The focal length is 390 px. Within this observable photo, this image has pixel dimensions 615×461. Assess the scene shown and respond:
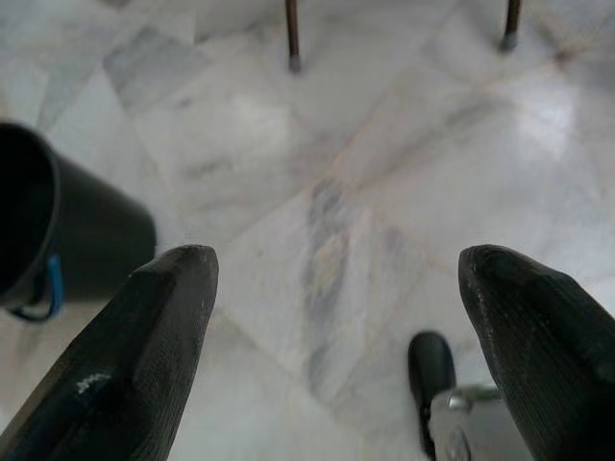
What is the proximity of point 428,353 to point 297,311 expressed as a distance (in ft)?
0.77

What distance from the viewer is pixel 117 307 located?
0.215ft

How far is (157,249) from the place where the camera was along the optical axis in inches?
32.02

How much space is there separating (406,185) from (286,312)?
0.32 m

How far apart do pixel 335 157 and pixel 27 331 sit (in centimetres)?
77.1

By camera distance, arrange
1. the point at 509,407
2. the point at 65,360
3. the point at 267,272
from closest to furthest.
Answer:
the point at 65,360 → the point at 509,407 → the point at 267,272

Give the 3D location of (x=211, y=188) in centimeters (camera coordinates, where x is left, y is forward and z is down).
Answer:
(20.7, 81.9, -8.7)

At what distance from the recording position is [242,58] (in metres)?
0.87

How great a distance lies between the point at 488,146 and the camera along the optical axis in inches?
28.04

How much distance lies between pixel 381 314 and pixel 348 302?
61mm

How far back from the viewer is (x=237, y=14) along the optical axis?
2.944ft

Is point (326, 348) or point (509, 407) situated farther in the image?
point (326, 348)

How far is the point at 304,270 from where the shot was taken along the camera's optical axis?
0.72 m

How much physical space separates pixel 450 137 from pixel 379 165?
142mm

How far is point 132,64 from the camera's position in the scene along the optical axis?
92.4 cm

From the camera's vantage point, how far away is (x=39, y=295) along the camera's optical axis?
1.857 ft

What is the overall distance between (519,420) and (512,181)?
0.70 metres

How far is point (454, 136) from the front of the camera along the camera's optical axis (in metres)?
0.73

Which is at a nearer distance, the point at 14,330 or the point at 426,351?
the point at 426,351

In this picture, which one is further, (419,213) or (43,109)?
(43,109)

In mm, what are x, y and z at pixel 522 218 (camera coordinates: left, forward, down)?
(-365, 668, -20)

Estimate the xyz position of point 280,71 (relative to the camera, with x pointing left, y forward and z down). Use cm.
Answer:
(6.7, 85.3, -34.8)

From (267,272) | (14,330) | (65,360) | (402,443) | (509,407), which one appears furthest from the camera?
(14,330)
